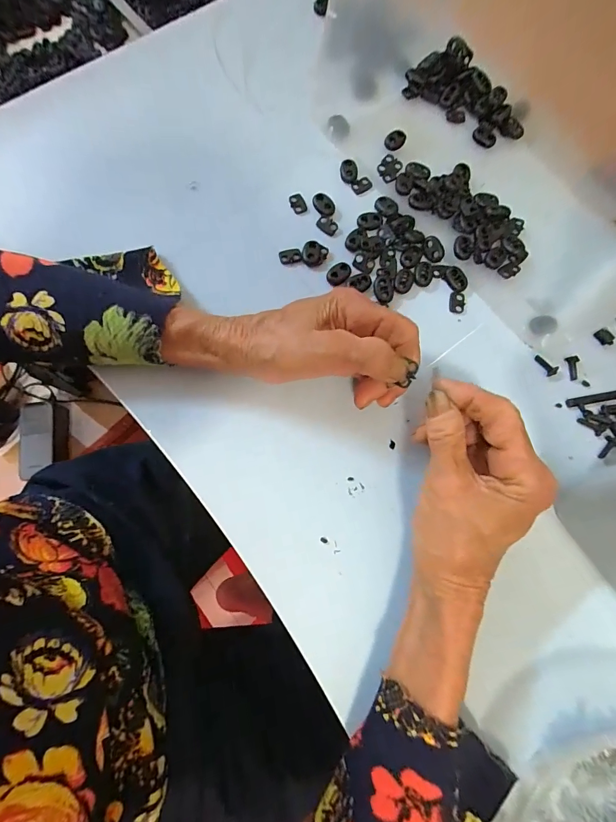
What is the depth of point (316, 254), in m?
0.31
